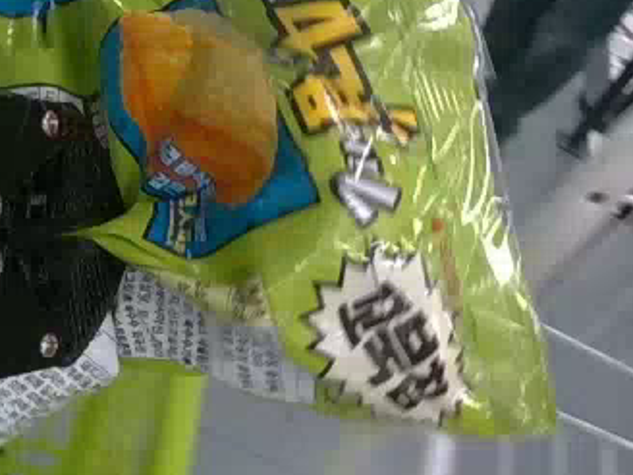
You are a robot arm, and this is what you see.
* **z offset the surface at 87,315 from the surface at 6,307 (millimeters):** 21
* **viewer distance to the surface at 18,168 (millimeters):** 134
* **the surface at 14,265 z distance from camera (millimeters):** 134
